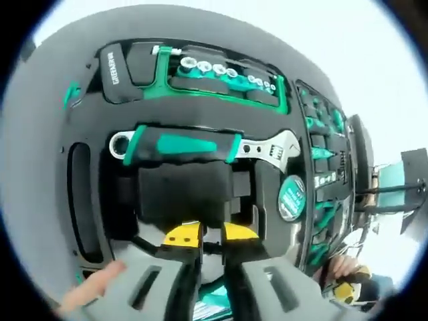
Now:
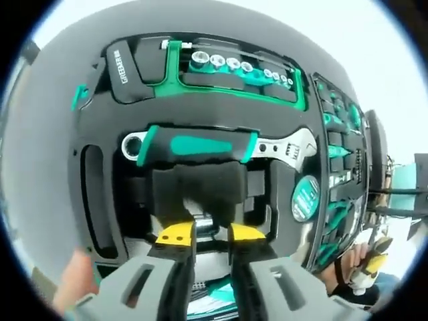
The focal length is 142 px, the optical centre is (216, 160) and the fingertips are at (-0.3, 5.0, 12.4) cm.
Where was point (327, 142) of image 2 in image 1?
[310, 144]
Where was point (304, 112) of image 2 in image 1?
[286, 115]
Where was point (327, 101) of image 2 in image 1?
[309, 106]
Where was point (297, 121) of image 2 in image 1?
[279, 124]
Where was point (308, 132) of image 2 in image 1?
[291, 134]
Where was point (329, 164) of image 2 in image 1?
[313, 165]
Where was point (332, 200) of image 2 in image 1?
[319, 200]
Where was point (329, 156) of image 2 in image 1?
[313, 158]
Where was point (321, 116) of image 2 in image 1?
[303, 120]
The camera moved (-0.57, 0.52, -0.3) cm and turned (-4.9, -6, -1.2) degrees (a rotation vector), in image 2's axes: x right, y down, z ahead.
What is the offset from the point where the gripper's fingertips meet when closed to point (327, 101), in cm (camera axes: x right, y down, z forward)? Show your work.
In image 1: (309, 106)
Lens distortion: too large to triangulate
Depth ≈ 16.8 cm
Right of the camera ≈ 18.6 cm
Down from the camera ≈ -9.9 cm
Offset = (right, down, depth) - fingertips = (18.6, -9.9, 16.8) - (-0.3, 5.0, 12.4) = (18.9, -14.9, 4.4) cm
If I closed now, would that point be between the fingertips? no
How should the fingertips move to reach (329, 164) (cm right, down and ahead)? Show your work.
In image 1: (313, 165)
Lens distortion: too large to triangulate
Depth ≈ 15.3 cm
Right of the camera ≈ 15.8 cm
Down from the camera ≈ 0.5 cm
Offset = (right, down, depth) - fingertips = (15.8, 0.5, 15.3) - (-0.3, 5.0, 12.4) = (16.1, -4.5, 2.9) cm
If I closed now, would that point be between the fingertips? no
